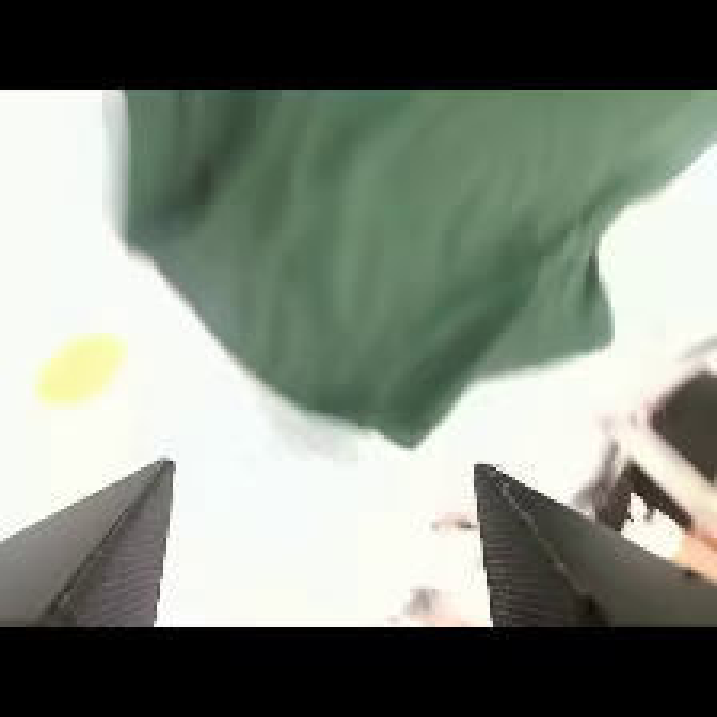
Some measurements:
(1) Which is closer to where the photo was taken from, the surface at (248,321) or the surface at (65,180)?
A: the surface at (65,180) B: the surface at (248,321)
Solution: A
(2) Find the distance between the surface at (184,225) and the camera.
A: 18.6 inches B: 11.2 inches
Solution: B
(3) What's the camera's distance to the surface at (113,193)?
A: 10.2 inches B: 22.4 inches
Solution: A
